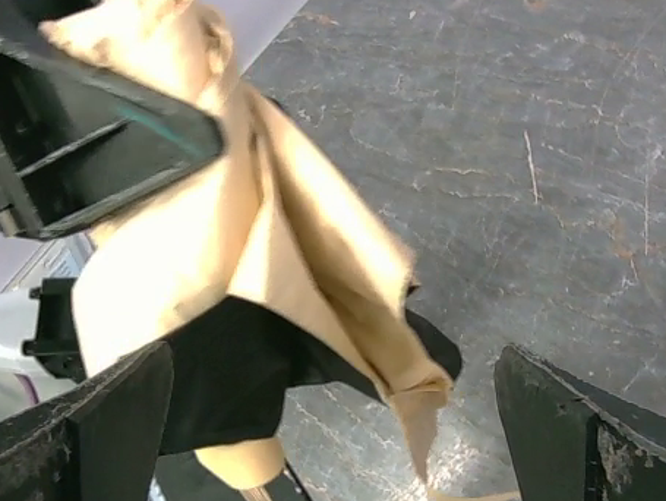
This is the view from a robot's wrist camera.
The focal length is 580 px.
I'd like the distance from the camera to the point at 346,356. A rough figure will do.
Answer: The point at 346,356 sits about 20 cm away.
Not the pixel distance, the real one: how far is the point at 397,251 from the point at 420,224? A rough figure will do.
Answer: Around 32 cm.
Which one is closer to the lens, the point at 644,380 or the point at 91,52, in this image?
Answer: Going with the point at 91,52.
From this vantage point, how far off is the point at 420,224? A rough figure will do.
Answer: Approximately 49 cm.
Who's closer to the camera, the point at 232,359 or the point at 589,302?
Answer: The point at 232,359 is the nearer one.
